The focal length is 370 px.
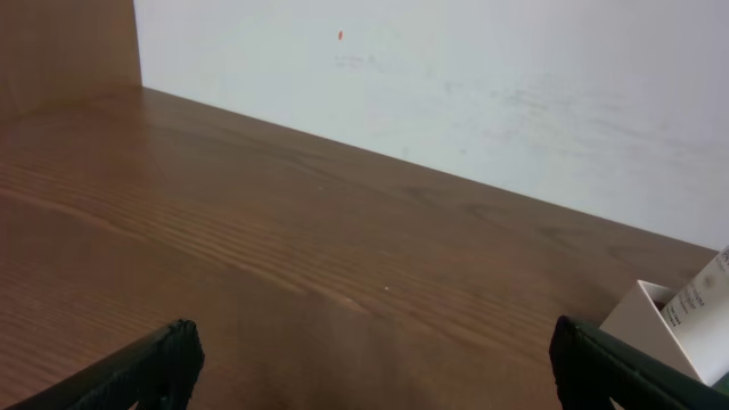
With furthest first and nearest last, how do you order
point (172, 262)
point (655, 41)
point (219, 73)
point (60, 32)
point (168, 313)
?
point (219, 73) → point (60, 32) → point (655, 41) → point (172, 262) → point (168, 313)

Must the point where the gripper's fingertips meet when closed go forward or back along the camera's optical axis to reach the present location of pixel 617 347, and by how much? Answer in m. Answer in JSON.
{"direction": "back", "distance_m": 0.024}

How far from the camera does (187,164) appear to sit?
47.5 cm

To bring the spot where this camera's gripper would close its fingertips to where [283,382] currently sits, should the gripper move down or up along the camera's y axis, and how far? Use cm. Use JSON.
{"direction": "down", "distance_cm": 8.9}

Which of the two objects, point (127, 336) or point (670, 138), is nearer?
point (127, 336)

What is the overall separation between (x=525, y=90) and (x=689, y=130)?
8.94 inches

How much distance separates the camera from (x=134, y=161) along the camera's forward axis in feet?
1.500

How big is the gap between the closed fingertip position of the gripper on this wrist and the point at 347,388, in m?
0.193

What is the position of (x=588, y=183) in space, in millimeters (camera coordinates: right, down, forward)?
(343, -34, 571)

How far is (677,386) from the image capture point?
0.059m

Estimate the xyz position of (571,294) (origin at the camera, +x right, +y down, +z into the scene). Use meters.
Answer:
(0.226, 0.098, 0.407)

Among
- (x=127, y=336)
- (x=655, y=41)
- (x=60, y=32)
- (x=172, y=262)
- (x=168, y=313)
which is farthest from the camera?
(x=60, y=32)

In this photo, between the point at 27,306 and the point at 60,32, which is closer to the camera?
the point at 27,306

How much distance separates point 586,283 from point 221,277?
0.401m

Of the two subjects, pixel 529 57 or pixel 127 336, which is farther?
pixel 529 57

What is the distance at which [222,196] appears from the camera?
0.431 meters

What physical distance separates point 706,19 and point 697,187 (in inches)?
9.06

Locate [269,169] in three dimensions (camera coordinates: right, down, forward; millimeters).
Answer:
(-134, -50, 506)

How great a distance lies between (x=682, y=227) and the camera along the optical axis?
0.570m

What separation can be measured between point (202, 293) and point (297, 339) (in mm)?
91

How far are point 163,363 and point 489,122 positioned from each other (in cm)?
55.5

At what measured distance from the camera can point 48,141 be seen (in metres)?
0.456

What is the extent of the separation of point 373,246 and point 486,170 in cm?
28.5

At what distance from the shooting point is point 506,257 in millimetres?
442

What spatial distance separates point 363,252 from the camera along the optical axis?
39.7 cm

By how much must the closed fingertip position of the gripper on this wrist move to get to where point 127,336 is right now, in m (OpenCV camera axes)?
(-0.171, 0.060, 0.166)

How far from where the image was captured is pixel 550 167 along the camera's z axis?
0.572 m
